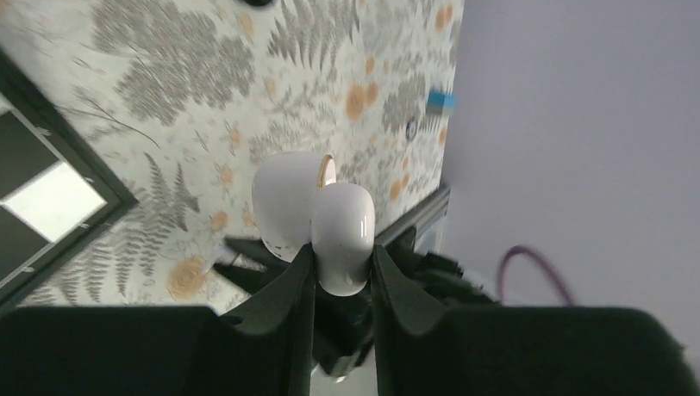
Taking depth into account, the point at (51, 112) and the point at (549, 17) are 778mm apart.
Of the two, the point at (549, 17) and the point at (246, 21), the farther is the point at (549, 17).
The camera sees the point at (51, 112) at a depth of 200mm.
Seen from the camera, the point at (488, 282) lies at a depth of 957mm.
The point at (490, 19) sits 741mm from the camera.
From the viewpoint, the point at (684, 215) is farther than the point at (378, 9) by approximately 201mm.
